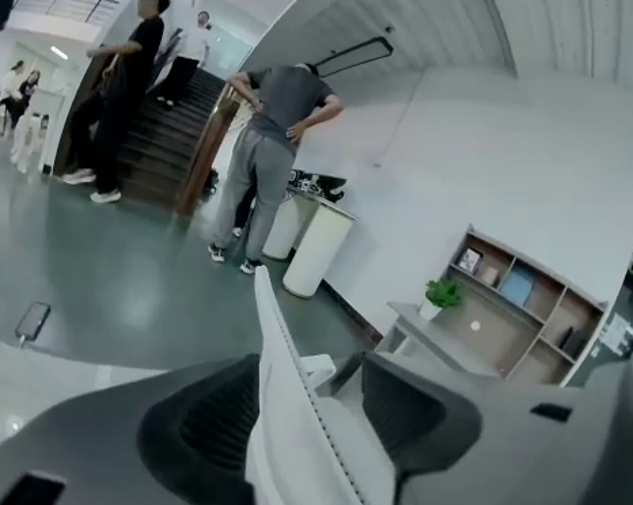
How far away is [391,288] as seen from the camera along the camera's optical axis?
4.646 feet

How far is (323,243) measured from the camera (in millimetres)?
1427

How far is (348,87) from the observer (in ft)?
7.649

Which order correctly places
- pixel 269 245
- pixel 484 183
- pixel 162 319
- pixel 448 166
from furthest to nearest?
1. pixel 269 245
2. pixel 448 166
3. pixel 484 183
4. pixel 162 319

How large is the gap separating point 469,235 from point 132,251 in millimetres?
1969

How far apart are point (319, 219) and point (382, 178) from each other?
0.729m

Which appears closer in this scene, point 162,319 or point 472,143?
point 162,319

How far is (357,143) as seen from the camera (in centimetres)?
197.8

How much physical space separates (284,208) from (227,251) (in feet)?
2.079

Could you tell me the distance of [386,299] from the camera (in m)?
1.425

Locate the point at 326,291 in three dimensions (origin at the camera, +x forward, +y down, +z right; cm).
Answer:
(184.2, 35.3, 9.3)

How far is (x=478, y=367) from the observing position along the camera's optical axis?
0.702 metres

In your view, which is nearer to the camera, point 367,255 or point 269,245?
point 367,255

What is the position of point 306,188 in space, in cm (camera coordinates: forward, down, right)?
(160.8, -52.2, -8.1)

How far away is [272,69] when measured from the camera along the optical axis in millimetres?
1052

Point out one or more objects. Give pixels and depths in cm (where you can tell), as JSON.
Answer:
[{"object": "chair", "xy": [298, 477]}, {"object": "small green plant", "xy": [439, 297], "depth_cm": 95.5}, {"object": "phone", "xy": [34, 321]}, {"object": "wooden desk", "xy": [439, 337], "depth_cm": 82.9}]

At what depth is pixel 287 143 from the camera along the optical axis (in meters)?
1.191

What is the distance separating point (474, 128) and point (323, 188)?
126.7 cm
